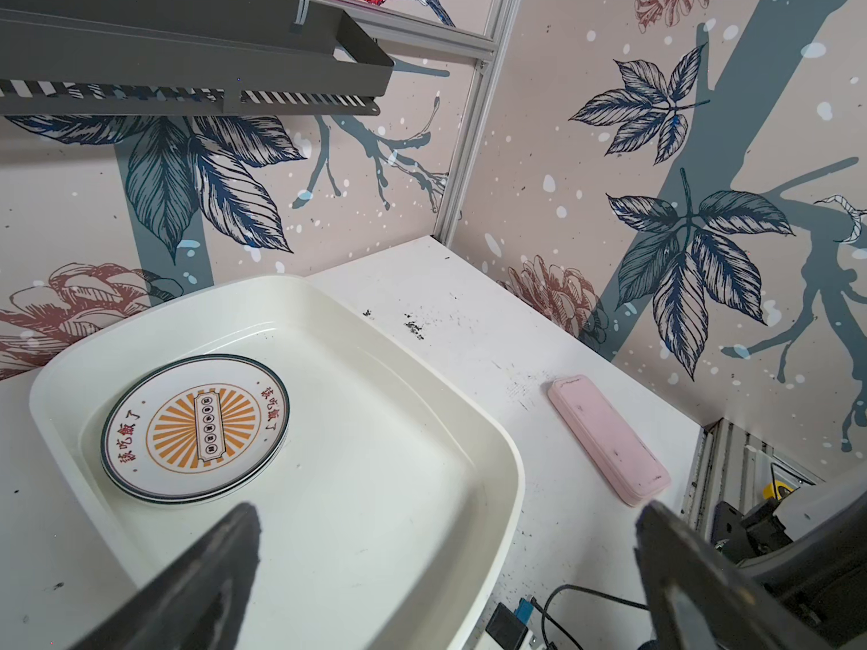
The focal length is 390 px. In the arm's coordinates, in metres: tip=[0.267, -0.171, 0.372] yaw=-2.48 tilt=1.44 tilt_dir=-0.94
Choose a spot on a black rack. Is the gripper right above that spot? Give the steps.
Black rack: at (23, 39)
Spot straight below the gripper: below the picture
Error right in the picture: about -0.272 m
Error up in the picture: about 0.236 m
Picture right, in the arm's axes = (cos(yaw), sin(yaw)) = (cos(-2.48), sin(-2.48)) = (-0.789, -0.614)
Picture up, in the arm's axes = (-sin(yaw), cos(yaw)) = (0.614, -0.789)
Move = error right * picture right + error up * picture up = -0.272 * (-0.789, -0.614) + 0.236 * (0.614, -0.789) = (0.360, -0.019) m
Target = tip + move = (0.267, -0.171) + (0.360, -0.019) = (0.627, -0.190) m
Distance to move = sqrt(0.360^2 + (-0.019)^2) = 0.361 m
Lined up (within 0.02 m)? 0.361 >= 0.02, so no
